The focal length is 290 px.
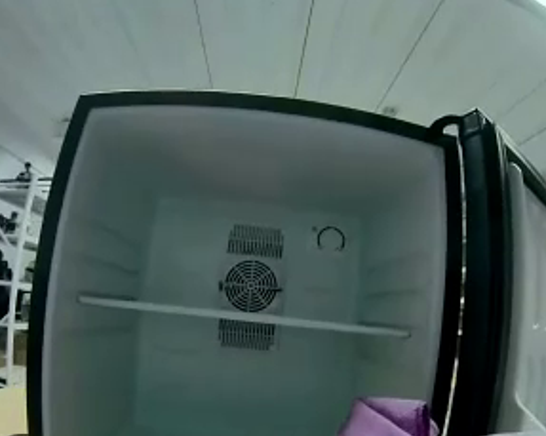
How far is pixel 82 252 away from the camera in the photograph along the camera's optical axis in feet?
0.902

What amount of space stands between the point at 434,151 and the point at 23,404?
86.7cm

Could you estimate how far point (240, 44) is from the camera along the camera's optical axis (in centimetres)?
211.6

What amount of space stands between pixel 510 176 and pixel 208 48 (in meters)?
2.389

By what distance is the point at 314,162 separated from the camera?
1.159 feet

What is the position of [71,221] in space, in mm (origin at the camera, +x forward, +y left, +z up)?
(257, 198, 7)

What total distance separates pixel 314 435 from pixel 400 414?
290mm

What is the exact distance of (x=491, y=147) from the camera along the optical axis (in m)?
0.245

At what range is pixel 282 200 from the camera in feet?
1.506

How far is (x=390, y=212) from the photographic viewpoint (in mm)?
377

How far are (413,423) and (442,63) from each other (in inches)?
97.97

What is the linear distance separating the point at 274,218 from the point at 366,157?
19.5cm

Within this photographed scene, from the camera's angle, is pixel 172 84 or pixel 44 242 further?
pixel 172 84

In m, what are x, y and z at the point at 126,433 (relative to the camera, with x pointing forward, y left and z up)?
(0.311, 0.221, -0.298)

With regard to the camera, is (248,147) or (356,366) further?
(356,366)

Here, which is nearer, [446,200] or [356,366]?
[446,200]

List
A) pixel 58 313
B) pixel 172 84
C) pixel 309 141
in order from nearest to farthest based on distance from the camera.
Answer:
pixel 58 313
pixel 309 141
pixel 172 84

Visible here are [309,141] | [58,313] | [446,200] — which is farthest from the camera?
[309,141]

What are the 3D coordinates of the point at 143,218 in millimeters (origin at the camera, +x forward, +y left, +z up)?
(423, 194, 7)

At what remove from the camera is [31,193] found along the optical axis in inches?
85.70

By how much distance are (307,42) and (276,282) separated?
2113mm

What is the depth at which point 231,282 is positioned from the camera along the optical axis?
43.3 cm

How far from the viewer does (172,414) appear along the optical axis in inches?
14.23
